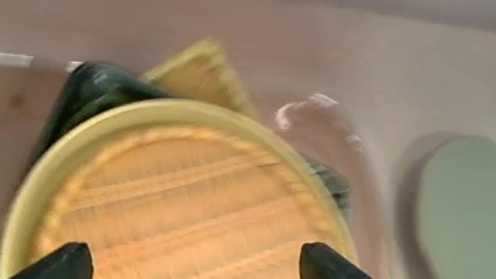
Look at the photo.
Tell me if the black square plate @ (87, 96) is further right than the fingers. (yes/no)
No
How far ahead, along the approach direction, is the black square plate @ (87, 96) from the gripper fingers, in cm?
14.2 cm
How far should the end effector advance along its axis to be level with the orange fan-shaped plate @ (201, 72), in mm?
184 mm
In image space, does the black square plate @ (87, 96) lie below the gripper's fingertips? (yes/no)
No
